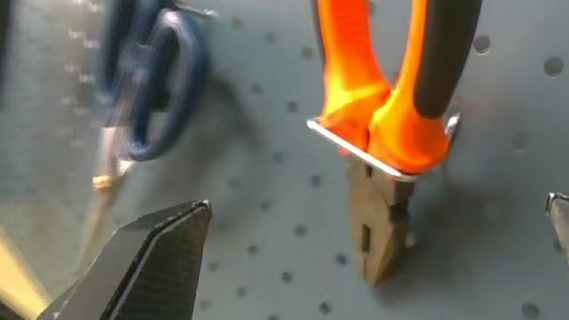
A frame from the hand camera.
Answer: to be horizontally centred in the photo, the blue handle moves right.
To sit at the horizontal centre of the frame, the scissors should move right.
